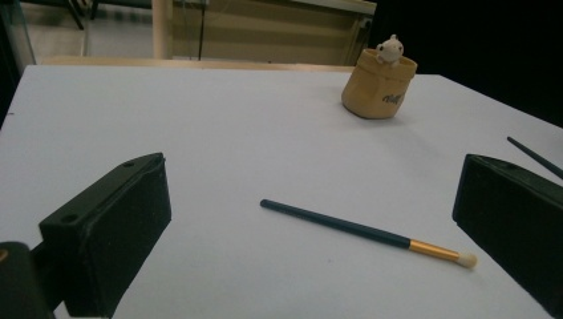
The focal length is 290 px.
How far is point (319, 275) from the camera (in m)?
0.174
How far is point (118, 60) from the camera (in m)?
0.443
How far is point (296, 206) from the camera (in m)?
0.221
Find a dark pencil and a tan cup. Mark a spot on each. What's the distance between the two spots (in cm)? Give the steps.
Dark pencil: pixel (533, 154), depth ~ 39.5 cm
Tan cup: pixel (373, 91), depth ~ 37.1 cm
Gap across the image ~ 24.3 cm
Depth gap = 39.5 - 37.1 = 2.4 cm
Distance = sqrt(gap across the image**2 + depth gap**2) = sqrt(24.3**2 + 2.4**2) = 24.4 cm
